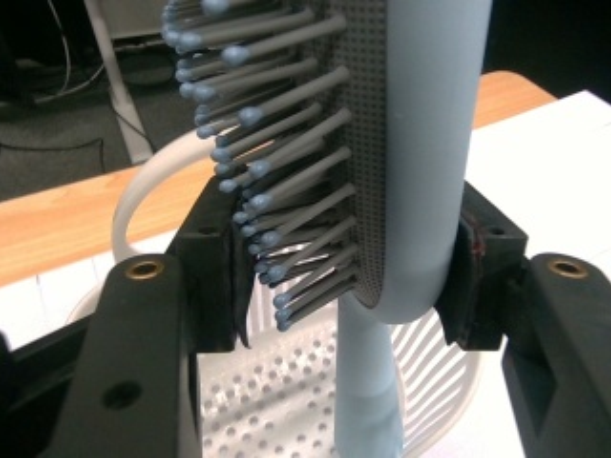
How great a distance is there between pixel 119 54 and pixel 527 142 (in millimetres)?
1762

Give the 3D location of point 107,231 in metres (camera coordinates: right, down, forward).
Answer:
(-0.143, 0.002, 0.303)

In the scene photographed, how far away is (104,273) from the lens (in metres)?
0.258

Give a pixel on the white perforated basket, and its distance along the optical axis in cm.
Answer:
[291, 401], 20.9 cm

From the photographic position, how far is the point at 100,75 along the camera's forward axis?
152.6 cm

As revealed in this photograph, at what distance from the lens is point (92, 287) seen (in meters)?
0.251

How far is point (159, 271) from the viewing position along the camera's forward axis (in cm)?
7.7

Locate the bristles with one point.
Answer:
[281,172]

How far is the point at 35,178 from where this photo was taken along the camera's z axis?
1.257 metres

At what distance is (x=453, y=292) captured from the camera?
3.55 inches

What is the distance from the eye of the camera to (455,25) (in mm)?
61

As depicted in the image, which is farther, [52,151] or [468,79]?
[52,151]

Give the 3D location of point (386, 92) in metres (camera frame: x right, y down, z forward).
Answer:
(0.013, -0.022, 0.067)

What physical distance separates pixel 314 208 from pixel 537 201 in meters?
0.301

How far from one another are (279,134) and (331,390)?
0.170 m

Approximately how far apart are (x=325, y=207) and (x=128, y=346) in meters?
0.043

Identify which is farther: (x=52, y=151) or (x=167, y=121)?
(x=167, y=121)

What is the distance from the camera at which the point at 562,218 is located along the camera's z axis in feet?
1.019

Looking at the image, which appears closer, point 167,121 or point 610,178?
point 610,178
